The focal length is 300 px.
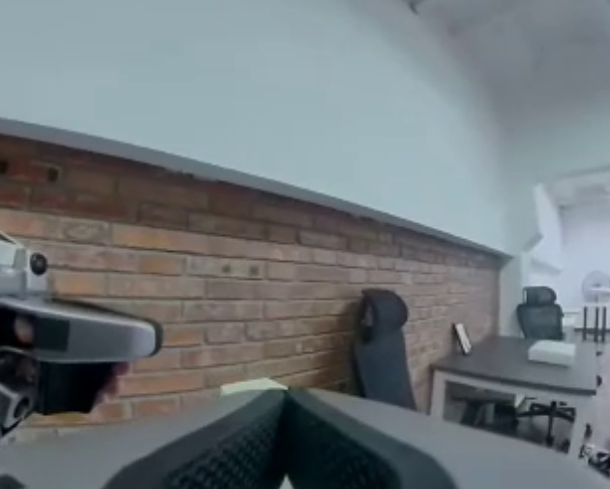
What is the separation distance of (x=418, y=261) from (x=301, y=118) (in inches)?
37.97

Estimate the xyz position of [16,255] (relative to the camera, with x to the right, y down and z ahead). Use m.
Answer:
(-0.215, 0.009, 0.170)

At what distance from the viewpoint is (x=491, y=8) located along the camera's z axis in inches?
65.94

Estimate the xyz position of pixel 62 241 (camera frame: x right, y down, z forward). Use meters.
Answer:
(-0.519, -0.006, 0.534)

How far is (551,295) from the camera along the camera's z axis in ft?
7.487

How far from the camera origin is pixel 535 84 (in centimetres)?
230.1

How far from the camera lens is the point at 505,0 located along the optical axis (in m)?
1.577

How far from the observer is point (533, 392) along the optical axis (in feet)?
3.525

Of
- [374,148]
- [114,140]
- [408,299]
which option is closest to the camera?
[114,140]

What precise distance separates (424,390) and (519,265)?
167.1cm

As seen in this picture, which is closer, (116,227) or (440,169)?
(116,227)

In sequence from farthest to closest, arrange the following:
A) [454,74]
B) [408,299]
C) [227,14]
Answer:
[454,74] > [408,299] > [227,14]

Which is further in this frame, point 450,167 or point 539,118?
point 539,118

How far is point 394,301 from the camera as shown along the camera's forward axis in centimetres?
110.9

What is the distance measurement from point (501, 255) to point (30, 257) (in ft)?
9.221

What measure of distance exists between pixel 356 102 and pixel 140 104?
74.7 cm

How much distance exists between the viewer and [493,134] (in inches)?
90.50

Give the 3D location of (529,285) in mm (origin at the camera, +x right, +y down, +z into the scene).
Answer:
(2089, 377, 2464)

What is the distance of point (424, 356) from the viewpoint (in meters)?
1.463

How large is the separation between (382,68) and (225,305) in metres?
1.143

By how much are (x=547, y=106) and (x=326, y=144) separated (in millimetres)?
2723

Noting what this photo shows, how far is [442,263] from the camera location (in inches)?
64.89

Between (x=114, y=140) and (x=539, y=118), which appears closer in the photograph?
(x=114, y=140)
